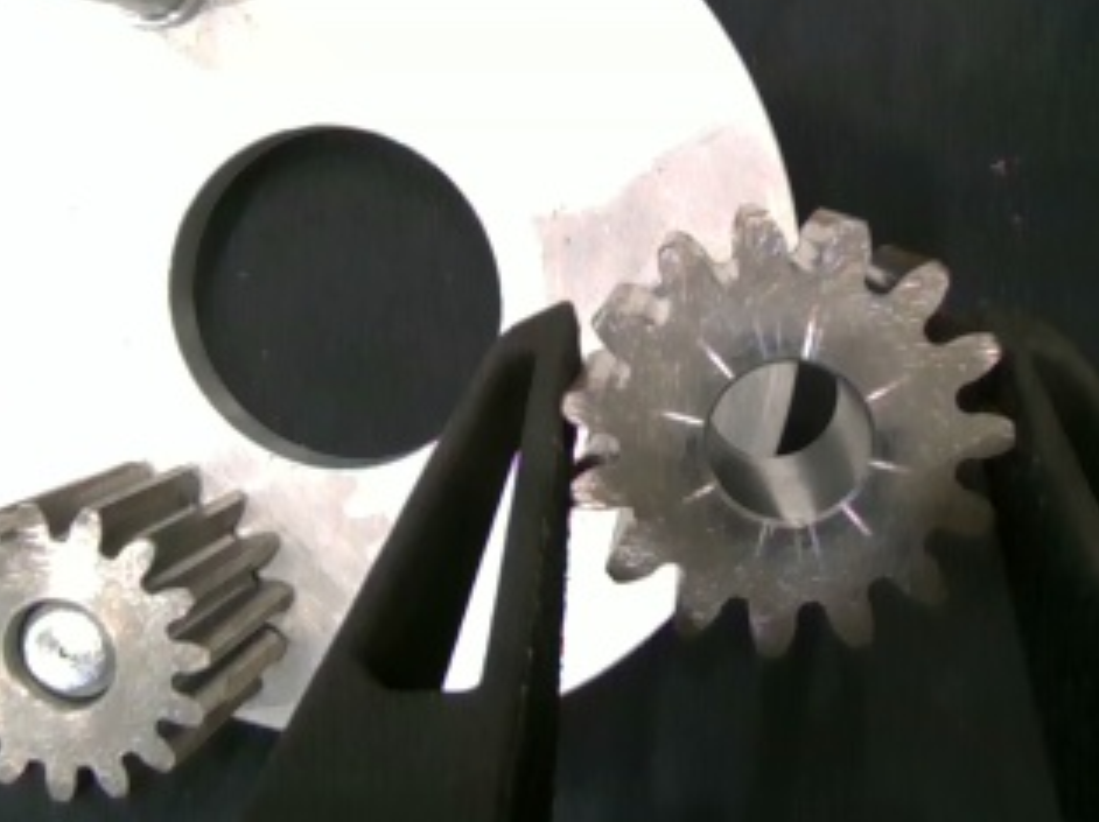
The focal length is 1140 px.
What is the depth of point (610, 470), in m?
0.10
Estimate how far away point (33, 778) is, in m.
0.19
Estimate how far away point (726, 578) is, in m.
0.11
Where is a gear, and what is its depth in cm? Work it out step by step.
Location: (103, 631)
Opposite edges: (32, 499), (181, 760)
Span in the image = √((181 - 32)² + (760 - 499)²) = 301 px
True span ≈ 4.0 cm
Depth = focal length · true span / span in the image = 1140 · 4.0 / 301 = 15.1 cm
